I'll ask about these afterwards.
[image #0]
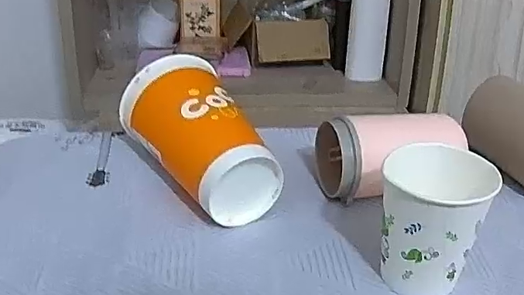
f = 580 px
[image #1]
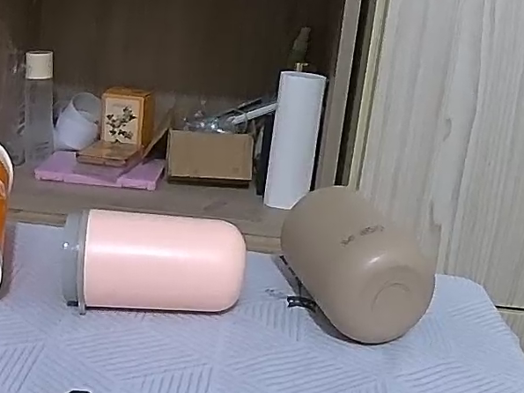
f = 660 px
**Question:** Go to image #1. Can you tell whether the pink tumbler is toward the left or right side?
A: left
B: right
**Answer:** A

